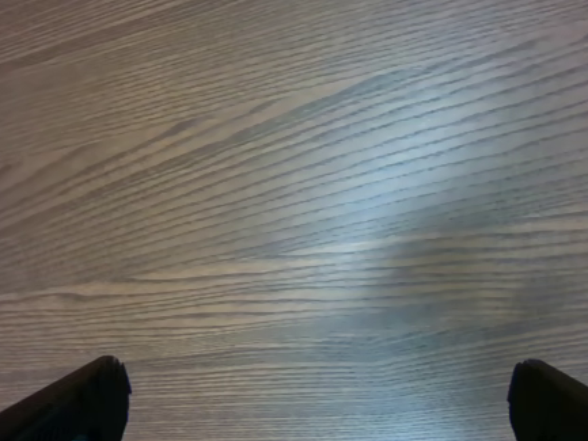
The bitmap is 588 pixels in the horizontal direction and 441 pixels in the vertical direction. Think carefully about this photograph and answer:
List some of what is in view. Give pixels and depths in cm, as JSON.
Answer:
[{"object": "wooden table", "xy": [336, 265], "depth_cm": 33.6}]

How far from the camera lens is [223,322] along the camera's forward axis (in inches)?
14.33

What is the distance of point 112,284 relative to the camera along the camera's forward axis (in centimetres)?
39.2

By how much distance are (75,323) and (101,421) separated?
35.9 centimetres

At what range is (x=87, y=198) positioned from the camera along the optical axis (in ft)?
1.294

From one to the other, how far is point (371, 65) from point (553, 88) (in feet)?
0.415

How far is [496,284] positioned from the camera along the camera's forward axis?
1.001 feet

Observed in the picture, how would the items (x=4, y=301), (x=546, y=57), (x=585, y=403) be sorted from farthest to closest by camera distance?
(x=4, y=301) > (x=546, y=57) > (x=585, y=403)

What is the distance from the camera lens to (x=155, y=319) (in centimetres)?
38.2

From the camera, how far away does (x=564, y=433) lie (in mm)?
73

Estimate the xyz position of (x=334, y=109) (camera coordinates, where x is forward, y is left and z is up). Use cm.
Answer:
(33.1, -3.1, 8.4)

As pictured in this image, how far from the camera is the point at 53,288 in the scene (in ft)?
1.340

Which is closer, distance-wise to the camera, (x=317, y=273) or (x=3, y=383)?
(x=317, y=273)

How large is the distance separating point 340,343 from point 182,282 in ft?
0.458

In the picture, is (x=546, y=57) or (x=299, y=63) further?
(x=299, y=63)

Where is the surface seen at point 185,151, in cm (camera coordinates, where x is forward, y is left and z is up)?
(36.7, 8.8, 5.7)

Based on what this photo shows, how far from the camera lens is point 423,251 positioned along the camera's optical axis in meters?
0.318

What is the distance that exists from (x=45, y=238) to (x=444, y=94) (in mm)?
363
